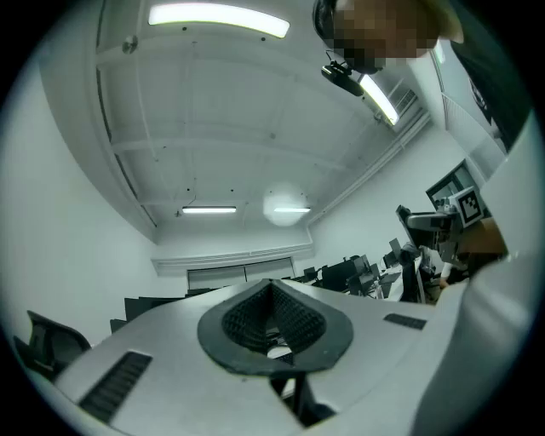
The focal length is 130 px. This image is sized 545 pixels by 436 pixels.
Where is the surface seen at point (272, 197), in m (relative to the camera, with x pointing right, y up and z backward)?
(0.043, 0.627, -3.992)

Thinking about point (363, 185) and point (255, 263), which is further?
point (255, 263)

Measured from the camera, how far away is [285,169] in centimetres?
312.0

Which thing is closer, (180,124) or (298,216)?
(180,124)

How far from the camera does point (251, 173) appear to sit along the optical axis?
2.996 m

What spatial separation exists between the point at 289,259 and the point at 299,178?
3.238 metres

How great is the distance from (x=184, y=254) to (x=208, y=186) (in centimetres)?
227.1

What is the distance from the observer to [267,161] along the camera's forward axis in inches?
110.15

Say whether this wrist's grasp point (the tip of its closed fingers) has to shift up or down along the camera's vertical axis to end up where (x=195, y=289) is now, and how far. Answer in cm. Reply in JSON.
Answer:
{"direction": "down", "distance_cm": 209.9}

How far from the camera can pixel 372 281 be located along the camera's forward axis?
133.5 cm

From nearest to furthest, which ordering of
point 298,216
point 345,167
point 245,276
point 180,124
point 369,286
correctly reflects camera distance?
point 369,286 < point 180,124 < point 345,167 < point 245,276 < point 298,216

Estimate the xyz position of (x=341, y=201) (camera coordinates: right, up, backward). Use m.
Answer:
(2.360, 0.533, -4.036)

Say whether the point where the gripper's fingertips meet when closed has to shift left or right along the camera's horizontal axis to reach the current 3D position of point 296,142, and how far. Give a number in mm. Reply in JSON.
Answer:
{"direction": "right", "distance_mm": 532}

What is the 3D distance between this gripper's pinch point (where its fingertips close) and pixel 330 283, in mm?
1778

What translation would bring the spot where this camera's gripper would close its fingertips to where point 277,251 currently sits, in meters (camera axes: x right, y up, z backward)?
(0.188, -1.151, -4.254)

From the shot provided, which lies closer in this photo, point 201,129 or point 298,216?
point 201,129

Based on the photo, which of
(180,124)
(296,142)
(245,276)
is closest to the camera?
(180,124)

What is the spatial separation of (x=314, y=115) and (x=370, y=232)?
10.837 ft

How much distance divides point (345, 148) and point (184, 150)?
368.7cm

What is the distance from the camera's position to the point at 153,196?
263.9 centimetres

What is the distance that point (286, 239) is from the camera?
15.918 feet

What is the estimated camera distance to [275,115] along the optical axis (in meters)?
1.920

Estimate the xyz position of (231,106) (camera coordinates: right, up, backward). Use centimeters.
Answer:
(-64.5, 178.1, -162.6)

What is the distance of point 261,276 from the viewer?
14.469 feet

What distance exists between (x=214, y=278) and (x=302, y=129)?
15.934 ft

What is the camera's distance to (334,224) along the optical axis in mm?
4330

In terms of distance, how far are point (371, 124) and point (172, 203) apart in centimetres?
535.7
